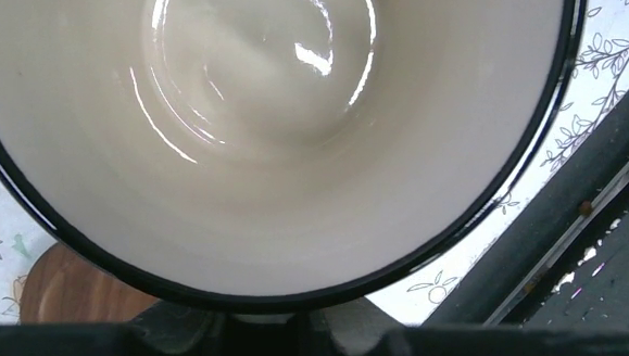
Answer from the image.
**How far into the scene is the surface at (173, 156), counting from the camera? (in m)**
0.114 m.

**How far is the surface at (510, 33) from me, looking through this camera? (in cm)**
8.3 cm.

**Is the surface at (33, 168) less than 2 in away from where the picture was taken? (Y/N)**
N.

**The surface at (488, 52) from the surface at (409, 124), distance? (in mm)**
23 mm.

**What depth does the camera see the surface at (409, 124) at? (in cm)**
10.4 cm.

